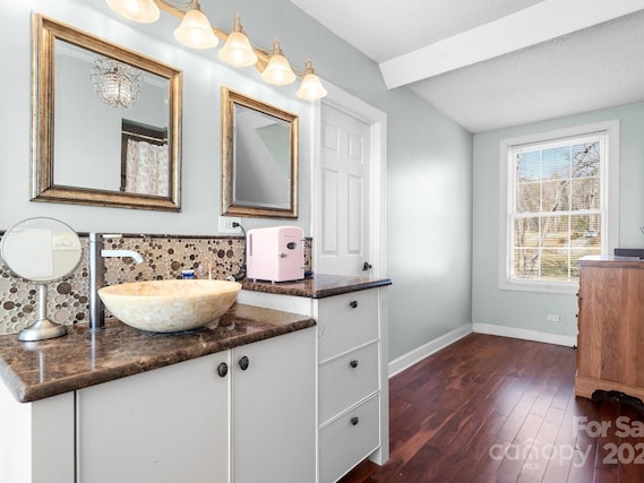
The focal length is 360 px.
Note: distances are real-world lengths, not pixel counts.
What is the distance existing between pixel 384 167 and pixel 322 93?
1127mm

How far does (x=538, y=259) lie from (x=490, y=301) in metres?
0.73

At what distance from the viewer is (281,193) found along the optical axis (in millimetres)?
2095

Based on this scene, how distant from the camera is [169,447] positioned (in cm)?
98

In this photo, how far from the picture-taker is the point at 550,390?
270 centimetres

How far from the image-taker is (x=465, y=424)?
2204 mm

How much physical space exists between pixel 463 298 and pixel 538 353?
978 millimetres

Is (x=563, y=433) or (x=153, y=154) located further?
(x=563, y=433)

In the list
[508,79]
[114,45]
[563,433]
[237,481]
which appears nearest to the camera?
[237,481]

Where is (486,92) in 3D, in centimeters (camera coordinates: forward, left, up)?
(326, -150, 137)

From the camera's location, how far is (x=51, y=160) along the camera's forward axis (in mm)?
1264

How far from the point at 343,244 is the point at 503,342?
8.50ft

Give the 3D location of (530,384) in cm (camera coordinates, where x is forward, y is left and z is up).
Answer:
(282, -165, -113)

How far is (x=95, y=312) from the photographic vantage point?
1.23m

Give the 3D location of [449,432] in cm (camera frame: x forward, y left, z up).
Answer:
(211, -76, -113)

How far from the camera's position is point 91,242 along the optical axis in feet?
4.10

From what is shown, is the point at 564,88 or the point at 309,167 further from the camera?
the point at 564,88

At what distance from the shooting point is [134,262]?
1.45 m

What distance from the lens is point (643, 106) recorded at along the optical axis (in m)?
3.43

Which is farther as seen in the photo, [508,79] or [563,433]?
[508,79]

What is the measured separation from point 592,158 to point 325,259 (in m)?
3.32

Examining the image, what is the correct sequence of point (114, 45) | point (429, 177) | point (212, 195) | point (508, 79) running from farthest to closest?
point (429, 177) → point (508, 79) → point (212, 195) → point (114, 45)

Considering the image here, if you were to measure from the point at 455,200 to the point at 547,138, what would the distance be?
1200 millimetres
